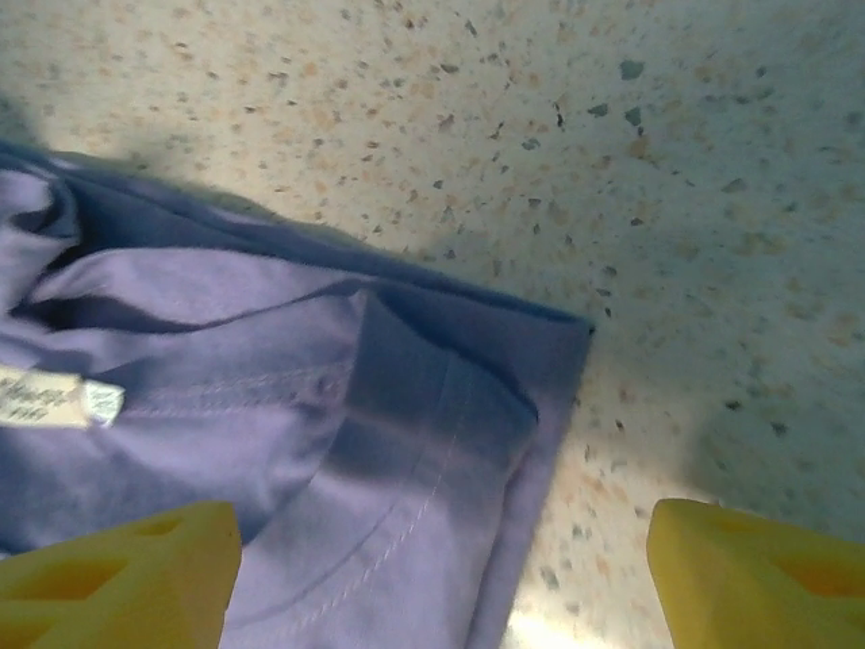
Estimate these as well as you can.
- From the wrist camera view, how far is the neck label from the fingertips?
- 10.7 cm
